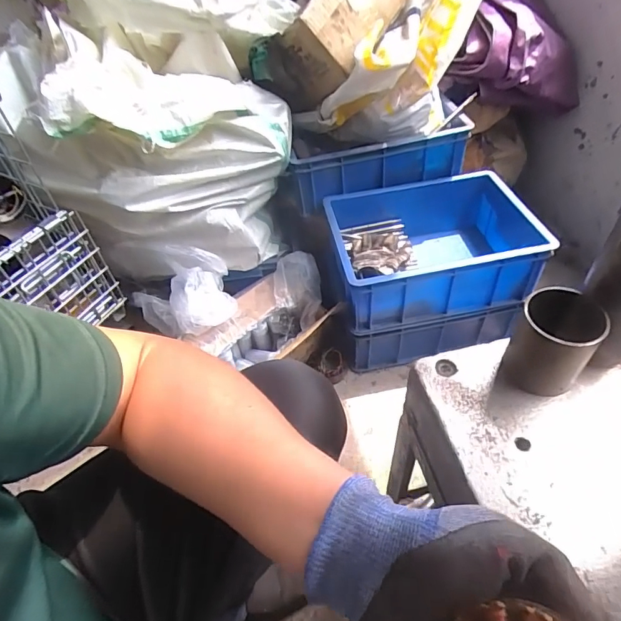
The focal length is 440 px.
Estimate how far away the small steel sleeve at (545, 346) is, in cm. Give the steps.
Edges: (577, 290), (535, 395)
Actual size ~ 11.0 cm
Size in the image = sqrt((577 - 535)**2 + (395 - 290)**2) = 113 px
Depth = focal length * actual size / size in the image = 440 * 11.0 / 113 = 42.8 cm
